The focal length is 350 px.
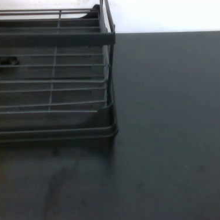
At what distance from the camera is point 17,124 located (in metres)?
0.424

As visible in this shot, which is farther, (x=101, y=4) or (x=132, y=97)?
(x=101, y=4)

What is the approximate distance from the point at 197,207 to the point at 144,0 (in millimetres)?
400

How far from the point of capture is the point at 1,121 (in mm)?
426

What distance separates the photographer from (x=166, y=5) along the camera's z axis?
0.634 meters

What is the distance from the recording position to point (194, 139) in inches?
16.81

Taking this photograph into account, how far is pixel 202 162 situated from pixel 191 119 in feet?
0.245

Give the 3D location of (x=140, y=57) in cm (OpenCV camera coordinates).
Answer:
(4.9, -8.4, 56.7)

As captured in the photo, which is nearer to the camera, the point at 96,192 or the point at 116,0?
the point at 96,192

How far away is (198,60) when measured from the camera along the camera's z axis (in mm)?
568

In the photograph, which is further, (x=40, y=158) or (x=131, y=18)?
(x=131, y=18)

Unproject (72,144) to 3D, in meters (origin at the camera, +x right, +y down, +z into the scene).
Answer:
(-0.044, 0.041, 0.414)

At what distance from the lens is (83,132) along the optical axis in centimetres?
42.6

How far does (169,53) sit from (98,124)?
0.213 m

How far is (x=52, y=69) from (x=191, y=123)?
0.213 m

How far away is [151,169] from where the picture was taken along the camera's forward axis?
1.273 ft

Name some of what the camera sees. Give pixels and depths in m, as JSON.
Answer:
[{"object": "rack", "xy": [28, 83], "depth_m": 0.491}]

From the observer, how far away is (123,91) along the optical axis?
496mm
